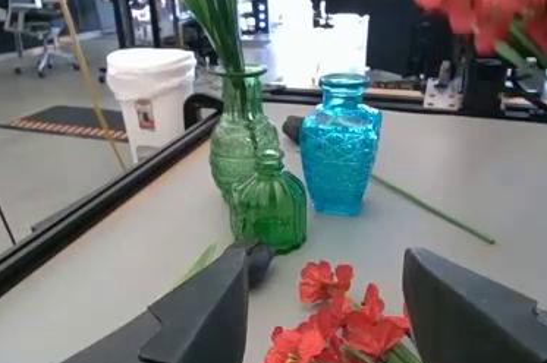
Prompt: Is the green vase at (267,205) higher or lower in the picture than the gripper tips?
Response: higher

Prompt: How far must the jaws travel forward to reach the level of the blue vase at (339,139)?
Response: 0.317 m

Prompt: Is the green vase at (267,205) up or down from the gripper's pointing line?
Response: down

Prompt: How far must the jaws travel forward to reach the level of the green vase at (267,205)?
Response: 0.272 m

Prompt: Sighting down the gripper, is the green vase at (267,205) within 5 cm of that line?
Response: nope

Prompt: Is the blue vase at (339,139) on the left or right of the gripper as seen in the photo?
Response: right

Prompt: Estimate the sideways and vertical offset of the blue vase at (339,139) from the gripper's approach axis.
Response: 0.039 m to the right and 0.041 m down

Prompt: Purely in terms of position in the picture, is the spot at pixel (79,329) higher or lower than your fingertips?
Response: lower

